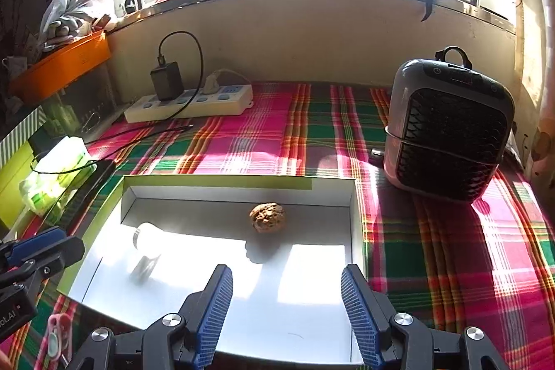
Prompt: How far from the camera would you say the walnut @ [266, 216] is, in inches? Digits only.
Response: 8

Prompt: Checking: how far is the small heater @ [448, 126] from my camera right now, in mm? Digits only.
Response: 170

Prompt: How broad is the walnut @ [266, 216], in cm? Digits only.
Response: 3

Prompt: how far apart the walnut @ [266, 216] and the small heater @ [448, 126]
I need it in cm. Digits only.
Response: 17

